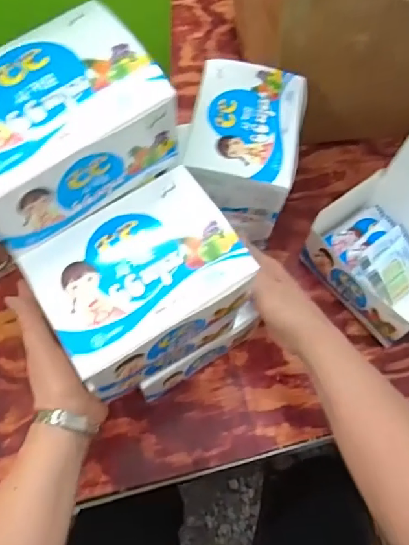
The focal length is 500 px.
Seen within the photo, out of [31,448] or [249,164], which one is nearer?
[31,448]

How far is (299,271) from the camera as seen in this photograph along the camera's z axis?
605 mm

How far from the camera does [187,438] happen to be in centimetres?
51.5

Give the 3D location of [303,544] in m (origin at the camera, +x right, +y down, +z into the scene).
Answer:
(0.116, 0.319, 0.597)

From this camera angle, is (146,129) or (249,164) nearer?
(146,129)

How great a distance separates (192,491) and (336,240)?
71.4 centimetres

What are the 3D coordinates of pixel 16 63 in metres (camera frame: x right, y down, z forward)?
(-0.122, -0.136, 0.322)

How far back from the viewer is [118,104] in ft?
1.043

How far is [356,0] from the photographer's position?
55.6 centimetres

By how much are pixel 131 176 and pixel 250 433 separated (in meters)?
0.297

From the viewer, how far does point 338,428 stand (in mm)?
415

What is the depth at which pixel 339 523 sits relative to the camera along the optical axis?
594 millimetres

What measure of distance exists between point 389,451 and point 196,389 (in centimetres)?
21.9

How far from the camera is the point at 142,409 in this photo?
1.725ft

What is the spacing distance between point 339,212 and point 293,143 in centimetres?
11.4

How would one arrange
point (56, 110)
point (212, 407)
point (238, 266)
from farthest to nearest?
point (212, 407), point (238, 266), point (56, 110)

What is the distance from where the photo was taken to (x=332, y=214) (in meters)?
0.559

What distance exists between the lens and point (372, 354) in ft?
1.834

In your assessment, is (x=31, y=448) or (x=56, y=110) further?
(x=31, y=448)

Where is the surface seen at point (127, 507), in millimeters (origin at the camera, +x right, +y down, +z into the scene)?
(-100, 303, 643)

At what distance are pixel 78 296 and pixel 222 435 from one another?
25.1 centimetres

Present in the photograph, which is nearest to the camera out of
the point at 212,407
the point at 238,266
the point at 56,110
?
the point at 56,110

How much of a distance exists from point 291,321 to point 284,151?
16.5 centimetres
